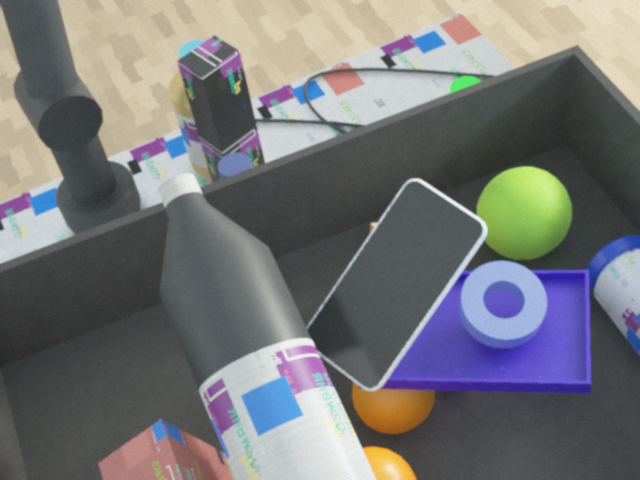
1. Tell me: point column 70, row 189 or the phone at pixel column 395, row 283, which is nearer the camera?
the phone at pixel column 395, row 283
2. Tell me: point column 166, row 108 or the bottle at pixel column 250, row 349, which is nearer the camera?
the bottle at pixel column 250, row 349
3. Tell me: point column 107, row 417 or point column 235, row 471, which is nearer the camera?
point column 235, row 471
4. Tell me: point column 627, row 272 or point column 287, row 406, which is nearer the camera?
point column 287, row 406
5. I need to know if point column 446, row 380 is closer than 1 m to the camera. Answer yes or no.
yes
6. If you stretched a string from the phone at pixel column 395, row 283 straight to the bottle at pixel column 250, row 349, how long would it be, in m?
0.140 m
